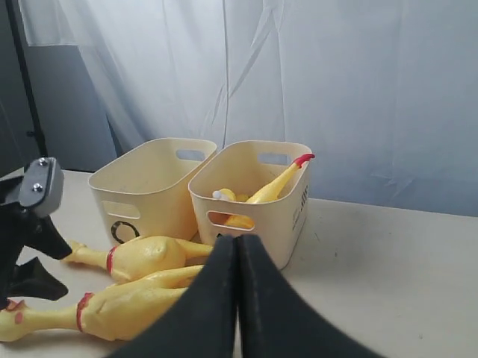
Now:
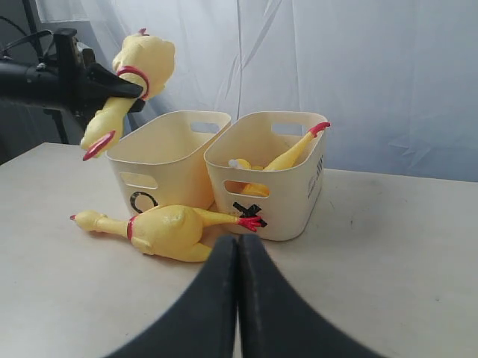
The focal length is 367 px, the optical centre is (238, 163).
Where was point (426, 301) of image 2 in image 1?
[410, 339]
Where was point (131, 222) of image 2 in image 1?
[111, 254]
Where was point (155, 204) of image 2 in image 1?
[137, 235]
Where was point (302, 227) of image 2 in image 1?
[287, 259]
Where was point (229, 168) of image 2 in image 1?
[213, 200]
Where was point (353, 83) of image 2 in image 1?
[337, 114]
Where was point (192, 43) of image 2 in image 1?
[179, 71]
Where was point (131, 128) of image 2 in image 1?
[117, 154]
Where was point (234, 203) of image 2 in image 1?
[218, 235]
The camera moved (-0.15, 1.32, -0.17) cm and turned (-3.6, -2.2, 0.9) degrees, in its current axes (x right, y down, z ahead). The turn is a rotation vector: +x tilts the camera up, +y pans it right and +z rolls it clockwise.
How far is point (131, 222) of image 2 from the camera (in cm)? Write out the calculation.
In image 1: (111, 254)
Lens distortion: small
Without the rotation = (111, 254) rotated by (3.6, 2.2, -0.9) degrees = (129, 231)
Parallax in y = 231 − 222 = 9 px, too small to triangulate
Depth ≈ 62.8 cm
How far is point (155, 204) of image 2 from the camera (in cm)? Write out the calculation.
In image 1: (137, 235)
Lens distortion: small
Without the rotation = (137, 235) rotated by (3.6, 2.2, -0.9) degrees = (154, 212)
Parallax in y = 212 − 204 = 8 px, too small to triangulate
Depth ≈ 65.3 cm
